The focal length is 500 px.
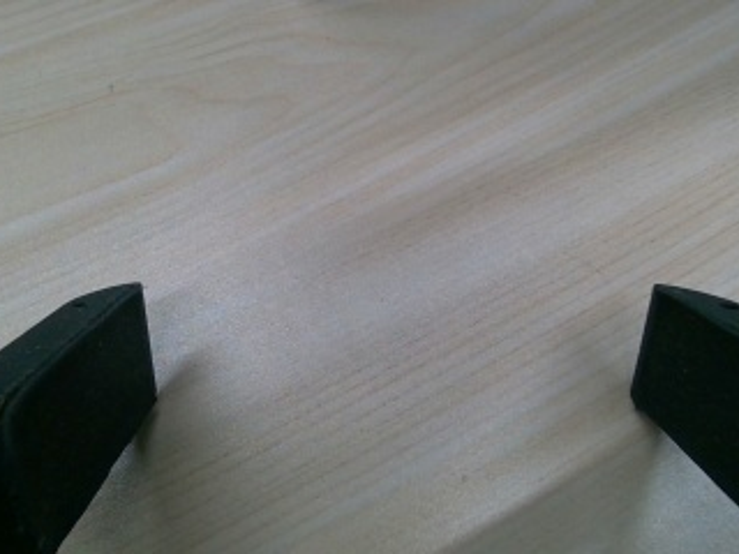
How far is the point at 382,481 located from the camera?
0.093m

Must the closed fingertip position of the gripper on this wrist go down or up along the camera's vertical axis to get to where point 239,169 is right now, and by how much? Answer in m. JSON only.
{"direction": "up", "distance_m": 0.034}

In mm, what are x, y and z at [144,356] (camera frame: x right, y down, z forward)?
(-38, 13, 82)

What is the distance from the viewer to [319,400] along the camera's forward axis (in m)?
0.099

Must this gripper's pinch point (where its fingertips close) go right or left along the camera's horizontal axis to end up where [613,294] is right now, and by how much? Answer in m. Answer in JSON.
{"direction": "right", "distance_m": 0.048}

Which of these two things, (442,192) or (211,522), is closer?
(211,522)

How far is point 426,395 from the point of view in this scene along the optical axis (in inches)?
3.95

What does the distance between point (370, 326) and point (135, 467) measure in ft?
0.175

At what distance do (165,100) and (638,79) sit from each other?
0.422 feet

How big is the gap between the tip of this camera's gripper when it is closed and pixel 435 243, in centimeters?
1.9

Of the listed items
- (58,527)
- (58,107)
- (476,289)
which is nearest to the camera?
(58,527)

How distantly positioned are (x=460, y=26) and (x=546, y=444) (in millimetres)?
117

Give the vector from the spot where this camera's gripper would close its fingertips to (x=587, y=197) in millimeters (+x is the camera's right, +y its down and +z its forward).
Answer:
(48, -27, 8)

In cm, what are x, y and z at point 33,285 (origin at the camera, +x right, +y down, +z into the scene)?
(-7.6, 0.2, 10.9)

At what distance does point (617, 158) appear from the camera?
0.416 feet

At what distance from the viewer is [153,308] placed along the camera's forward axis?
0.352 feet

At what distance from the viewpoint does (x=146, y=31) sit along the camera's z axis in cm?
14.5

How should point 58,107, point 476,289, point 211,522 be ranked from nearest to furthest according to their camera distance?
point 211,522 < point 476,289 < point 58,107

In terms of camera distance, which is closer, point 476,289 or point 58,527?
point 58,527

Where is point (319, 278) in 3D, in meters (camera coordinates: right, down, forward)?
(-0.011, 0.000, 0.111)

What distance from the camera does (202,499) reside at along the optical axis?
0.091 metres

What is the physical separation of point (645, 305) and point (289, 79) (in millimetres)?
105

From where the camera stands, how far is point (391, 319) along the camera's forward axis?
10.7cm

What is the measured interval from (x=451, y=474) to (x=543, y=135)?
0.284ft

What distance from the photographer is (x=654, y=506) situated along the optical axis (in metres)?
0.093

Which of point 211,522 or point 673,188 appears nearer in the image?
point 211,522

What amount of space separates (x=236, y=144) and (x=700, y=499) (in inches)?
4.91
